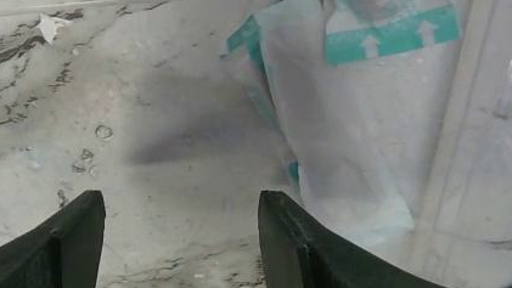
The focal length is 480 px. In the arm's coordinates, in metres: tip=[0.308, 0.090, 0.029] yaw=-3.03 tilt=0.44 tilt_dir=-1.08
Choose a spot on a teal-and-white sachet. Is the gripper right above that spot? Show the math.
Teal-and-white sachet: pixel (393, 9)
Spot straight below the gripper: (190, 172)
Offset right in the image ≈ 0.054 m
Offset up in the image ≈ 0.058 m
Image right, in the arm's axes = (cos(yaw), sin(yaw)) = (cos(-3.03), sin(-3.03)) = (-0.994, -0.111)
Image up, in the arm's axes = (-sin(yaw), cos(yaw)) = (0.111, -0.994)
Move = offset right × image right + offset up × image up = 0.054 × (-0.994, -0.111) + 0.058 × (0.111, -0.994) = (-0.047, -0.064) m
Target = tip + move = (0.308, 0.090) + (-0.047, -0.064) = (0.261, 0.026) m
Distance to move = √((-0.047)² + (-0.064)²) = 0.079 m
Lined up (within 0.02 m)? 0.079 ≥ 0.02, so no
